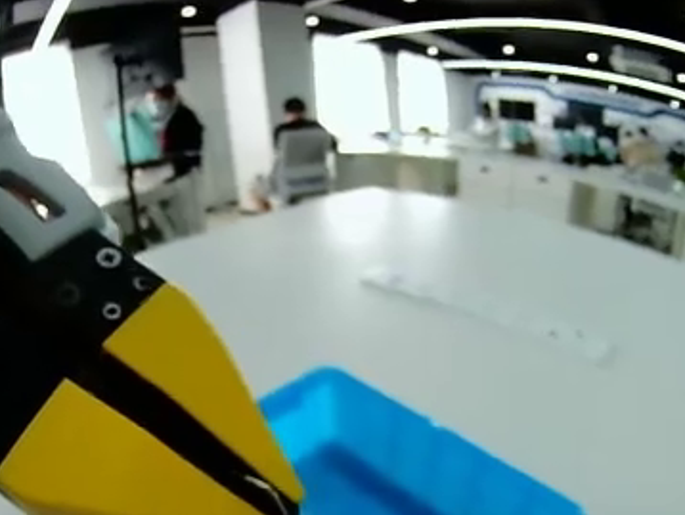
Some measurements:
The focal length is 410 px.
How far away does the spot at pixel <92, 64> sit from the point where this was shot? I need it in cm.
The depth is 288.0cm.

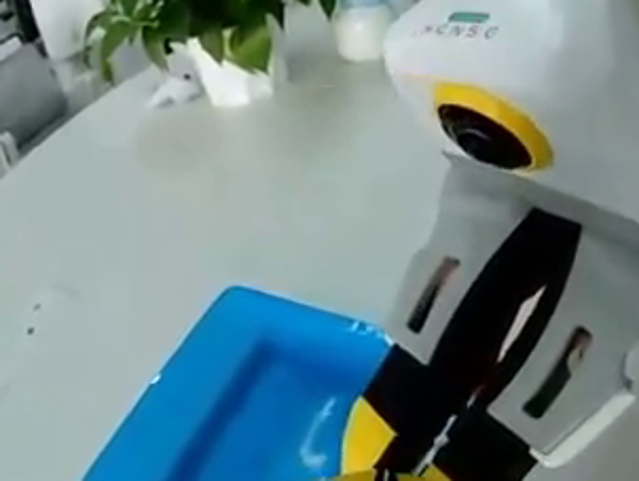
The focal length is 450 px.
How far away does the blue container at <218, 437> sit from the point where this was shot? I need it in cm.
The depth is 26.4cm.

